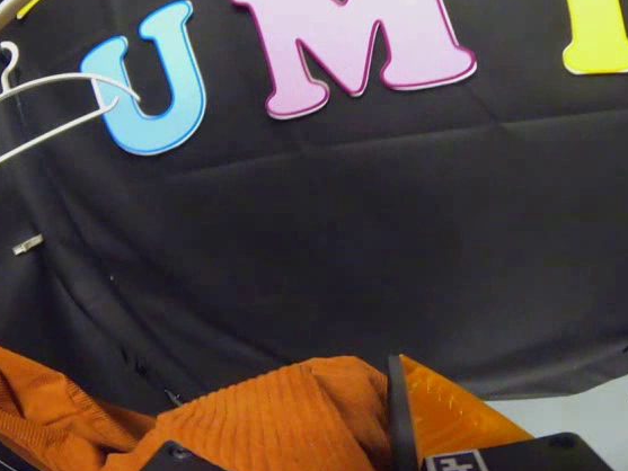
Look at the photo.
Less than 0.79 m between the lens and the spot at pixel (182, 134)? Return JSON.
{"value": true}
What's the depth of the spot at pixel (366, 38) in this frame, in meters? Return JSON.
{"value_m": 0.456}
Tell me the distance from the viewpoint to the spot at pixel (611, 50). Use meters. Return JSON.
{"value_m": 0.334}
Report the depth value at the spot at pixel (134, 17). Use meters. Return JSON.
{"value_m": 0.509}
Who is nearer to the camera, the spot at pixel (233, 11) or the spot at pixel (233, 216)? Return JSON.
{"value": "spot at pixel (233, 11)"}
